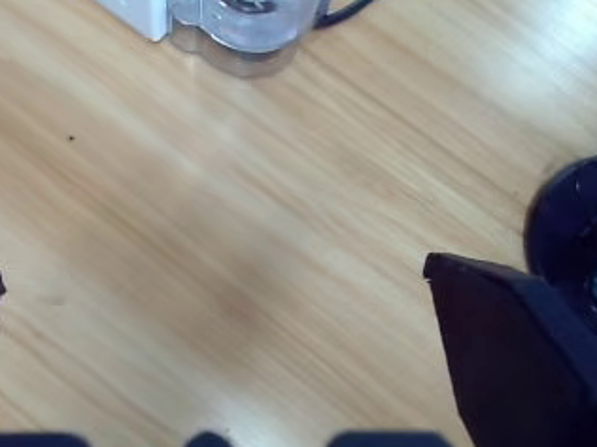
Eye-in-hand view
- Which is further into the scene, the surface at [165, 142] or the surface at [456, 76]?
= surface at [456, 76]
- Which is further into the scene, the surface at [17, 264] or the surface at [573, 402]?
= surface at [17, 264]
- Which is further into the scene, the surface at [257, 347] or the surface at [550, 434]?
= surface at [257, 347]
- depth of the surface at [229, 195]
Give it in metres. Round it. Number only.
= 0.32
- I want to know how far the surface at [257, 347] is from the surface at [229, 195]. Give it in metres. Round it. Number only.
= 0.09
